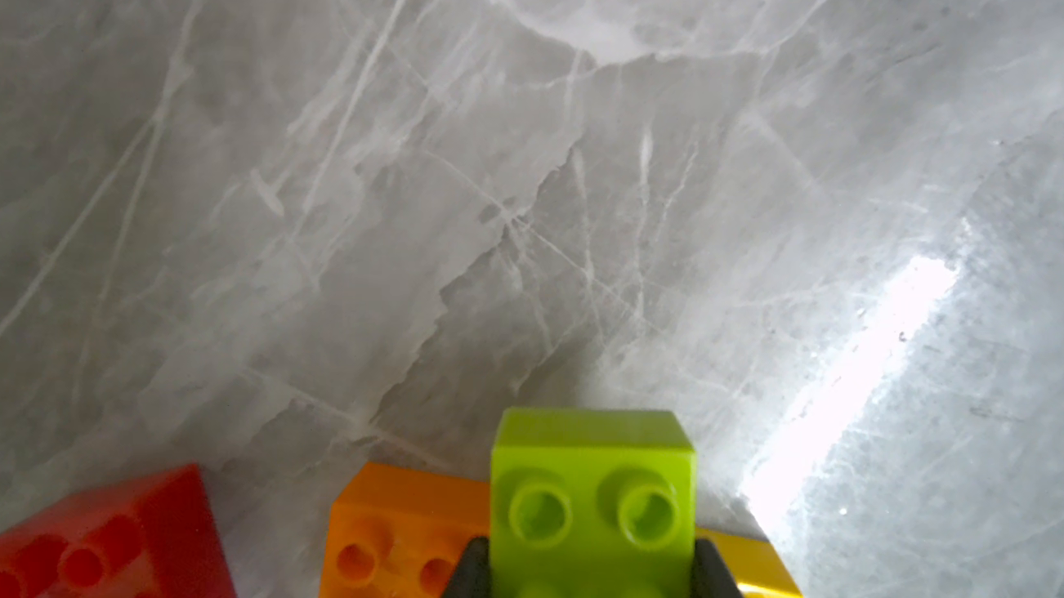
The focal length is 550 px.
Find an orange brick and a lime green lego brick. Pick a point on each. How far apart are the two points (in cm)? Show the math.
Orange brick: at (408, 518), depth: about 11.0 cm
Lime green lego brick: at (593, 474), depth: about 8.5 cm
Difference across the image: about 4.1 cm
Depth difference = 11.0 - 8.5 = 2.5 cm
Total distance = sqrt(difference across the image^2 + depth difference^2) = sqrt(4.1^2 + 2.5^2) = 4.8 cm
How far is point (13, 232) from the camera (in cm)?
12.3
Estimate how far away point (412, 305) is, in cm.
12.6
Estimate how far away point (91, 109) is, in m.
0.12
